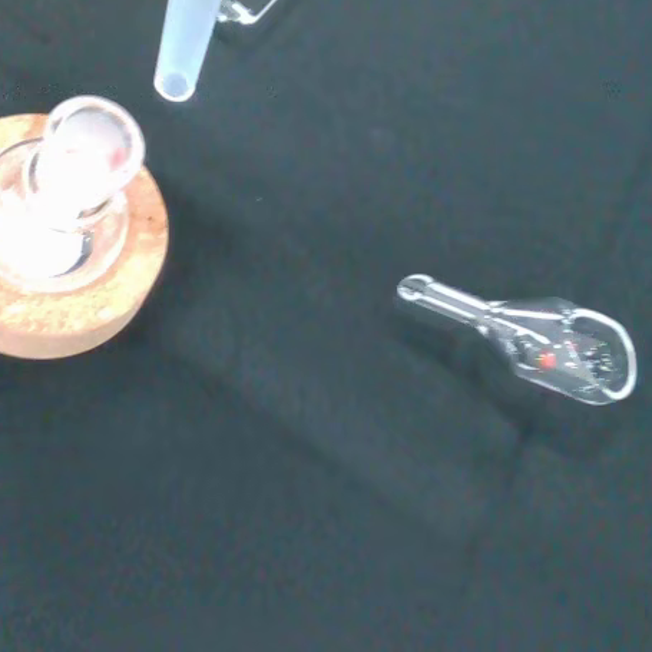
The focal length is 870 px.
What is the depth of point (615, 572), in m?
0.352
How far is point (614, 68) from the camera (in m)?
0.443
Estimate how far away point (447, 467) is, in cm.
34.1
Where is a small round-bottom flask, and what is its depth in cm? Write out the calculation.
Location: (43, 240)
Endpoints: (8, 118), (75, 352)
Span in the image = √((75 − 8)² + (352 − 118)²) = 243 px
Actual span ≈ 8.1 cm
Distance from the camera = focal length × actual span ÷ span in the image = 870 × 8.1 ÷ 243 = 29.0 cm
